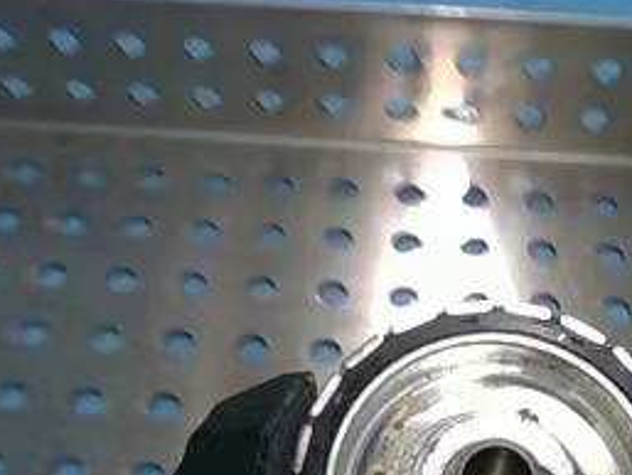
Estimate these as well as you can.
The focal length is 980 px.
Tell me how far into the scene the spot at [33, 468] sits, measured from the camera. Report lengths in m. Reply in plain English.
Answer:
Seen from the camera, the spot at [33, 468] lies at a depth of 0.206 m.
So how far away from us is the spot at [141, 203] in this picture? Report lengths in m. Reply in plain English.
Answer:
The spot at [141, 203] appears at a camera distance of 0.247 m.
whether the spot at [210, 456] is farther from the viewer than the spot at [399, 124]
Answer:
Nope
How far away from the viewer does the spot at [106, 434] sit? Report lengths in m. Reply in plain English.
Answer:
The distance from the camera to the spot at [106, 434] is 0.209 m.
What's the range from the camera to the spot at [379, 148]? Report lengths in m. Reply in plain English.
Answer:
In this image, the depth of the spot at [379, 148] is roughly 0.251 m.
